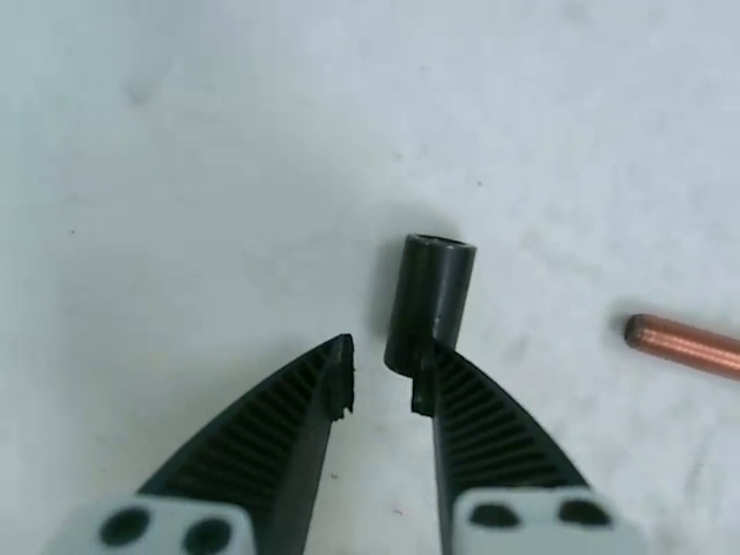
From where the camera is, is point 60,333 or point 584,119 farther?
point 60,333

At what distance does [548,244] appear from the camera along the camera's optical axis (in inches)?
5.55

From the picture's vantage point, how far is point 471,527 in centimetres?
7.4

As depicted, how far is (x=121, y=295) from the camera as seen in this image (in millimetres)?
151

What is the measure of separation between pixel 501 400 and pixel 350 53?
93 millimetres

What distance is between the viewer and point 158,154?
14.1 centimetres

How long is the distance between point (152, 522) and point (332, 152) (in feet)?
0.317

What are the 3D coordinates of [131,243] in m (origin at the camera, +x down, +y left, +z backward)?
(-0.010, 0.070, -0.147)

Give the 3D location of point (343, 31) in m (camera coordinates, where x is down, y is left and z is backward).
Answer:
(-0.063, 0.009, -0.133)

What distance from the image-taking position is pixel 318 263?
145 millimetres

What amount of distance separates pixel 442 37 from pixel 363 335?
81mm

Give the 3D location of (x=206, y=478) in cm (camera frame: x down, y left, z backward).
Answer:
(3.4, 2.9, -8.8)

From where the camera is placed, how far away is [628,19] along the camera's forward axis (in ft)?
0.419

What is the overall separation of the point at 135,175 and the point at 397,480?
113 mm

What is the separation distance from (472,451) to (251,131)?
97mm

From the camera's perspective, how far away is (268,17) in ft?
0.438

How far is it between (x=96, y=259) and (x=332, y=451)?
8.7 centimetres

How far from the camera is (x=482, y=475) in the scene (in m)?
0.089

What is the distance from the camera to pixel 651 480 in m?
0.147

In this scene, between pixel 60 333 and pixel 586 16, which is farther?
pixel 60 333
